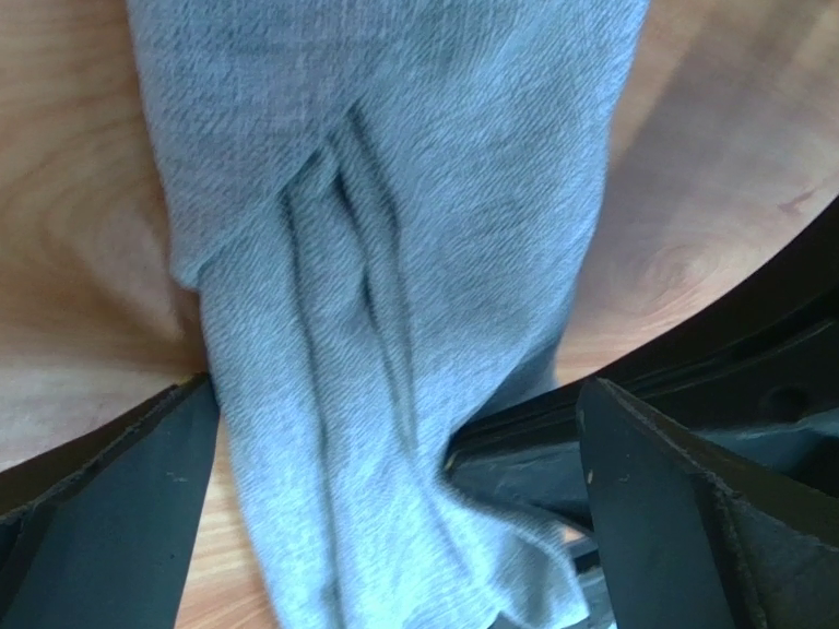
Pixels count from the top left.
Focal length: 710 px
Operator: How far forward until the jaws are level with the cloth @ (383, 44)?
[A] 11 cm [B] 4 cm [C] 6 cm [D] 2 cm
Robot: D
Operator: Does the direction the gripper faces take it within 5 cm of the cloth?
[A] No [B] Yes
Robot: A
